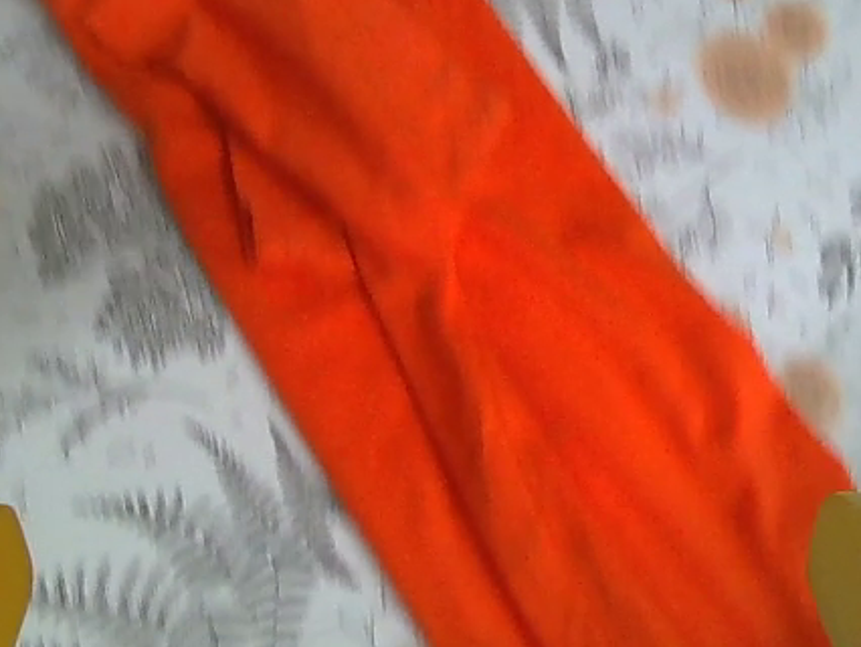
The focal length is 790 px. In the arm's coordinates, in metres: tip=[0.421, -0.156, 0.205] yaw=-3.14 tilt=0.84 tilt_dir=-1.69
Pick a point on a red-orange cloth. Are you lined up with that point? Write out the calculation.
Red-orange cloth: at (583, 480)
Going straight down, the gripper lands at: (341, 555)
Offset right in the picture ≈ 0.082 m
Offset up in the picture ≈ 0.024 m
Picture right, in the arm's axes = (cos(yaw), sin(yaw)) = (cos(-3.14), sin(-3.14)) = (-1.000, -0.002)
Picture up, in the arm's axes = (-sin(yaw), cos(yaw)) = (0.002, -1.000)
Move = offset right × picture right + offset up × picture up = 0.082 × (-1.000, -0.002) + 0.024 × (0.002, -1.000) = (-0.082, -0.024) m
Target = tip + move = (0.421, -0.156) + (-0.082, -0.024) = (0.339, -0.180) m
Length of the move = √((-0.082)² + (-0.024)²) = 0.085 m
Lined up (within 0.02 m)? 0.085 ≥ 0.02, so no
